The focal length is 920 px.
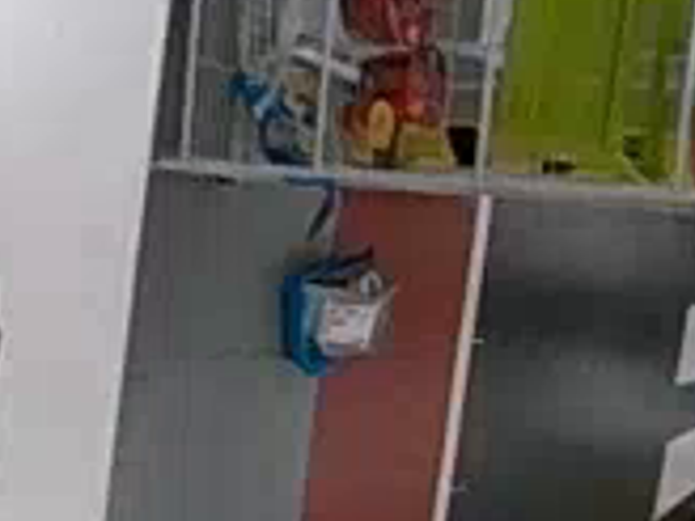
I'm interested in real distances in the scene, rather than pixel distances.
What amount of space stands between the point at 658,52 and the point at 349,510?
1.616m

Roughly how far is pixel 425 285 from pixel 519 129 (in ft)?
4.875

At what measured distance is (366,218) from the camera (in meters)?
2.465

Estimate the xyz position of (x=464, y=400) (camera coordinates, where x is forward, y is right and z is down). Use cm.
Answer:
(318.3, 40.0, 48.8)

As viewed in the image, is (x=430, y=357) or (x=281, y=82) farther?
(x=430, y=357)

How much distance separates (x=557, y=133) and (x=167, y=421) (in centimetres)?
98.2

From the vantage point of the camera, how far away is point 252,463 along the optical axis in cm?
210.7

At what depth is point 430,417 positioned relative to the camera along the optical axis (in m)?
2.947

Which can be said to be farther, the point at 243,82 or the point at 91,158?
the point at 243,82

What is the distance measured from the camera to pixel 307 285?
2070mm

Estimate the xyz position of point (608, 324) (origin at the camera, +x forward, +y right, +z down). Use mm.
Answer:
(4579, 1278, 320)

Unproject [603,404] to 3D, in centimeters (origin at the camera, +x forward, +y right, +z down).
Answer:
(471.3, 130.2, 74.2)

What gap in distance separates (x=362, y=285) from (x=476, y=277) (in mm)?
1060

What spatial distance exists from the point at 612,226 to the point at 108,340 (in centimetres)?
418.3

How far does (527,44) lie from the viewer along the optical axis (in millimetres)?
1349

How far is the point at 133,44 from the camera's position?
520 millimetres

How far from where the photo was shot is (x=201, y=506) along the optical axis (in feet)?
6.455

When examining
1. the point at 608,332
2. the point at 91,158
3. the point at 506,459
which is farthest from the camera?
the point at 608,332

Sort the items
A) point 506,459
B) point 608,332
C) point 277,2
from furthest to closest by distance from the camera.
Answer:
point 608,332 > point 506,459 > point 277,2

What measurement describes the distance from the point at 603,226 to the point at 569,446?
104.0cm

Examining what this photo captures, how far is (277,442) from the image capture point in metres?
2.192

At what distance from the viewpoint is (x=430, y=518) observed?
9.977ft

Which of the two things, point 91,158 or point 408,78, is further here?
point 408,78
